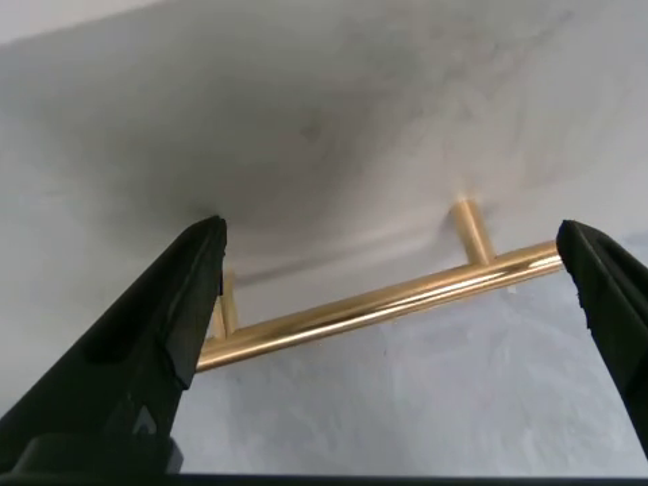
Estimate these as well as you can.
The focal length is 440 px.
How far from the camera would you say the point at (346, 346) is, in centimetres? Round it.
61 cm.

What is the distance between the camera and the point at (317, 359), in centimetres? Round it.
About 62 cm from the camera.

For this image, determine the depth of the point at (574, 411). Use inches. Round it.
About 20 in.

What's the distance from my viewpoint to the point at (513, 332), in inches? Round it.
23 in from the camera.

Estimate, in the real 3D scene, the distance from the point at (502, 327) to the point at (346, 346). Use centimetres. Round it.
Approximately 22 cm.

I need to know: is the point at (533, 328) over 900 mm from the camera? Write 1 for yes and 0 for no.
0

